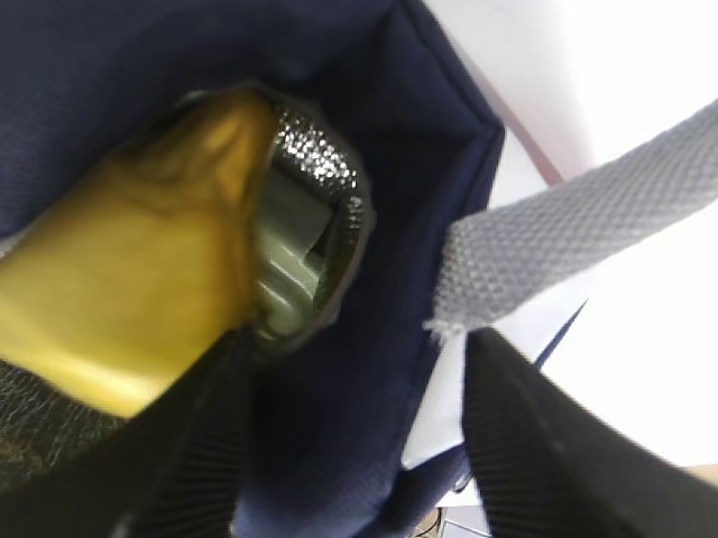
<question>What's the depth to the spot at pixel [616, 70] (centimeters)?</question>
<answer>16.0 centimeters</answer>
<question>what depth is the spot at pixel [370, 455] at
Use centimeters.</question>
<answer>11.6 centimeters</answer>
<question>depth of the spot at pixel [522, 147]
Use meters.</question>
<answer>0.187 meters</answer>
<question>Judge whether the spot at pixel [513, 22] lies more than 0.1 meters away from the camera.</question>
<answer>yep</answer>
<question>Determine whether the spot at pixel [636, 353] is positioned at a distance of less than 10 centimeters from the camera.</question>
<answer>nope</answer>
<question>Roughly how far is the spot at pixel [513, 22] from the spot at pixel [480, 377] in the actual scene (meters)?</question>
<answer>0.109 meters</answer>
